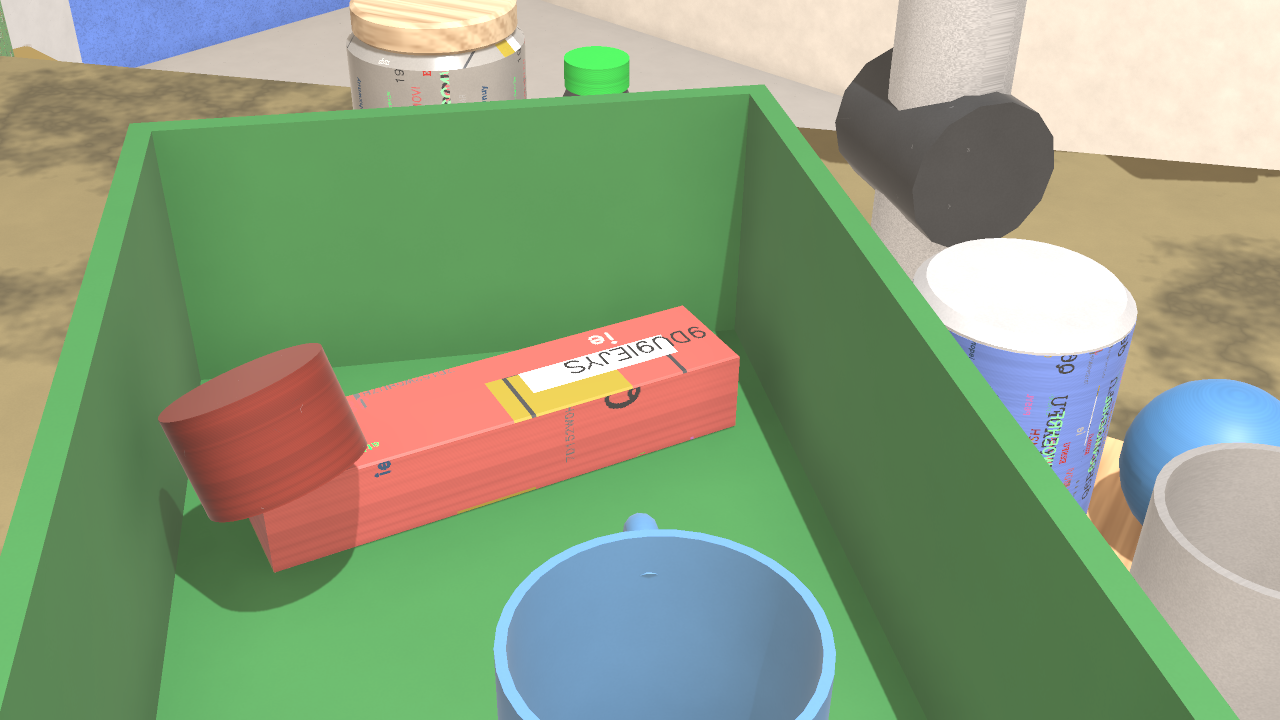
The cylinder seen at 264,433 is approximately 2 in in width.
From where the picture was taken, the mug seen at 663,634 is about 15 in away.
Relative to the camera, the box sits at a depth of 20 in.
